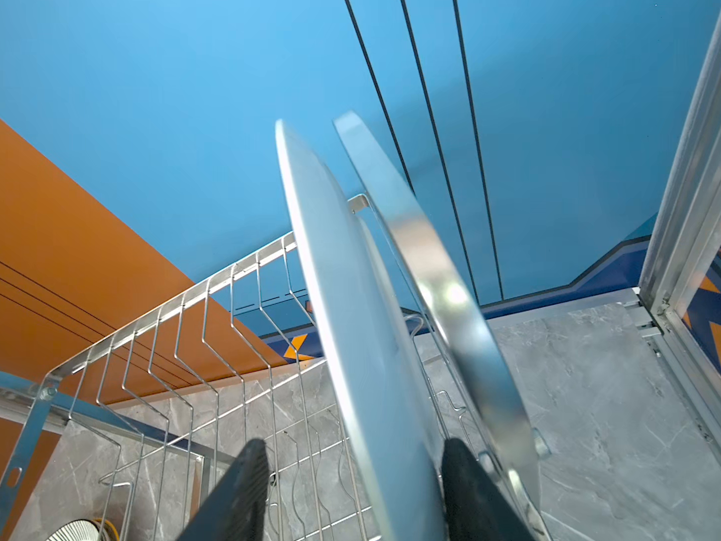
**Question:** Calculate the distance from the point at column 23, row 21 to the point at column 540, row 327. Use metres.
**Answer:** 0.608m

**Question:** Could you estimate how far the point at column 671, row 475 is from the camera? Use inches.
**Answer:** 13.4in

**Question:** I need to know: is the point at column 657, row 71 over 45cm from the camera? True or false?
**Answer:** False

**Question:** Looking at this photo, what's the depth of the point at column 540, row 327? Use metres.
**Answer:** 0.475m

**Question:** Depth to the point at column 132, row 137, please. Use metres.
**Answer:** 0.312m

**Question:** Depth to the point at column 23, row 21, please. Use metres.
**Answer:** 0.246m

